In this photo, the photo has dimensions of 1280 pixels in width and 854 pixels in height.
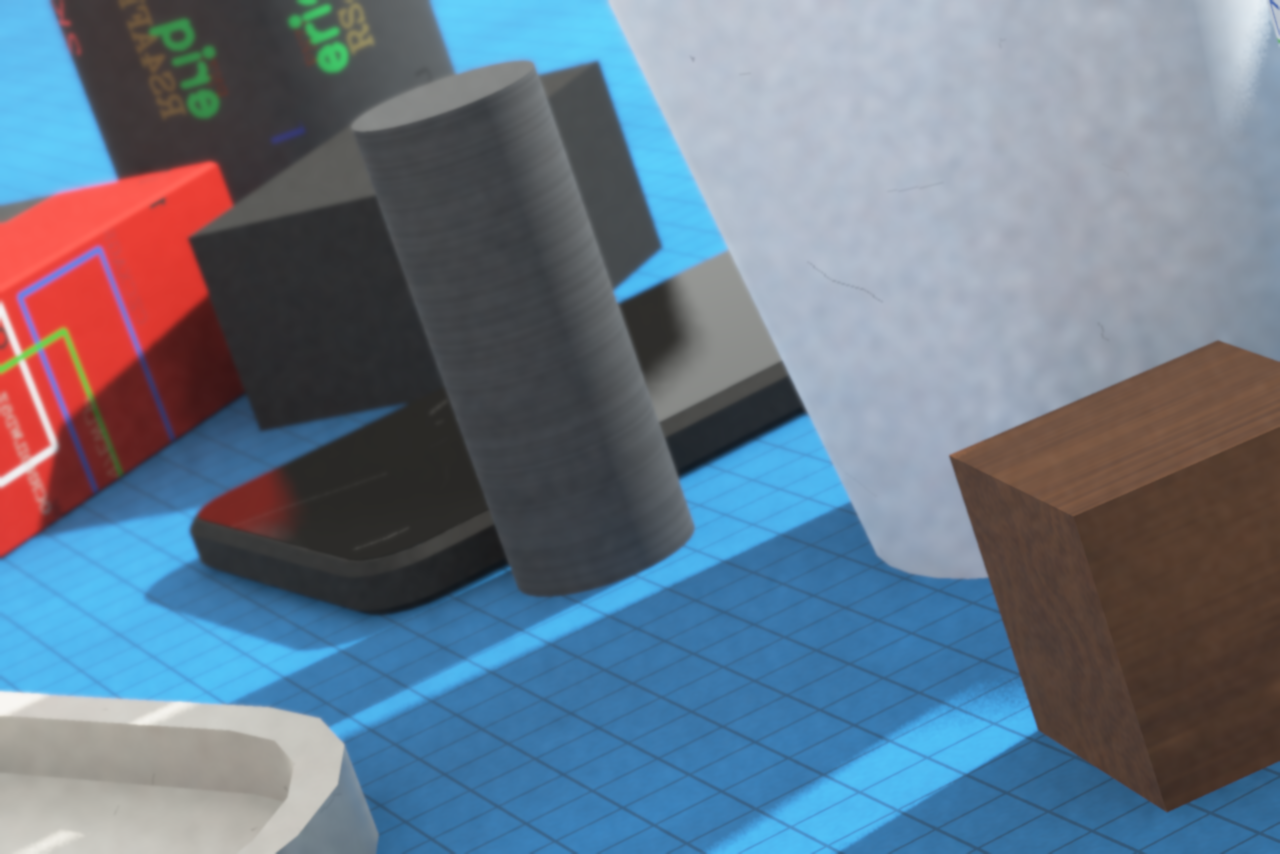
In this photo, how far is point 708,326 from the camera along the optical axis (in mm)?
557

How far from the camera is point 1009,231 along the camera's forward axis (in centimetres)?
41.7

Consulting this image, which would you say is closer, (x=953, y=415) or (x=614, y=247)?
(x=953, y=415)

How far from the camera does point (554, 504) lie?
0.481 meters

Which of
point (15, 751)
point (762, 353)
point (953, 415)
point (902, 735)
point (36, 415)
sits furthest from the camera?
point (36, 415)

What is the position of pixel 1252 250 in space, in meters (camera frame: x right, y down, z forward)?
(0.070, -0.020, 0.428)

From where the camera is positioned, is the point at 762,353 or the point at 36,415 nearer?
the point at 762,353

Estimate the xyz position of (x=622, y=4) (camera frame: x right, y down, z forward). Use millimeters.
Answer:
(-2, -49, 432)

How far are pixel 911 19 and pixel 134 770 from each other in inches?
5.40

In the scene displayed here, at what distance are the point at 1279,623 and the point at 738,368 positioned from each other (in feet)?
0.580

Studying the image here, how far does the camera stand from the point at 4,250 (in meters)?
0.632

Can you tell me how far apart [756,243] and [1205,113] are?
2.14 inches

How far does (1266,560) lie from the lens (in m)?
0.360

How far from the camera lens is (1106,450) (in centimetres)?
36.8

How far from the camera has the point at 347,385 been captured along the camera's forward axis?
60.9 centimetres

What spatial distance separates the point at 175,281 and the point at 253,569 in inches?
4.55

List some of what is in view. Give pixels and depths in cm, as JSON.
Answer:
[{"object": "cylinder", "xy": [525, 328], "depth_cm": 47.4}]

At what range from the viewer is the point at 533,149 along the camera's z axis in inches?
18.59
